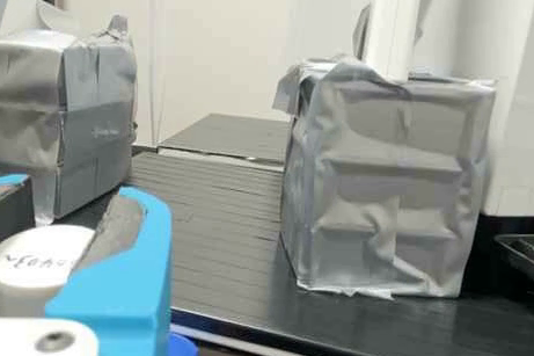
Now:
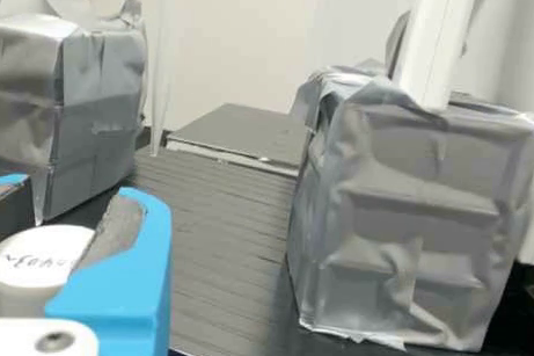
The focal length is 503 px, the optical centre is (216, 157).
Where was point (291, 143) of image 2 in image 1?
[274, 143]
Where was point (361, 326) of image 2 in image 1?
[352, 282]
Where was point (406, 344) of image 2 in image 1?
[393, 295]
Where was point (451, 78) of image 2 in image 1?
[409, 54]
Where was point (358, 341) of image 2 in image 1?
[350, 295]
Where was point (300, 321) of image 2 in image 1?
[298, 283]
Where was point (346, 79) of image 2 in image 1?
[321, 67]
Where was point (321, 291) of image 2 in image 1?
[314, 253]
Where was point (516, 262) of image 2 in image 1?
[481, 214]
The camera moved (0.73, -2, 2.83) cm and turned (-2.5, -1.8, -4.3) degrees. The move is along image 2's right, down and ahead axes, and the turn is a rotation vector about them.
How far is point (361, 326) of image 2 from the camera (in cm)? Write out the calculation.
Same point in image 1: (352, 282)
Lens distortion: small
Corrected for the turn = (352, 282) rotated by (2.5, 1.8, 4.3) degrees = (359, 270)
Shift in y = 270 - 326 = -56 px
Pixels from centre = 270 - 157 = 113 px
Depth = (focal length * move down - pixels from centre * move ahead) / shift = (503 * (-2) - 113 * 2.83) / (-56) = (-1006 - 319.79) / (-56) = -1325.79 / (-56) = 23.7 cm
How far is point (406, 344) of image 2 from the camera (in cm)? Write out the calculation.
Same point in image 1: (393, 295)
Lens distortion: small
Corrected for the turn = (393, 295) rotated by (2.5, 1.8, 4.3) degrees = (399, 286)
Shift in y = 286 - 344 = -58 px
Pixels from centre = 286 - 157 = 129 px
Depth = (focal length * move down - pixels from centre * move ahead) / shift = (503 * (-2) - 129 * 2.83) / (-58) = (-1006 - 365.07) / (-58) = -1371.07 / (-58) = 23.6 cm
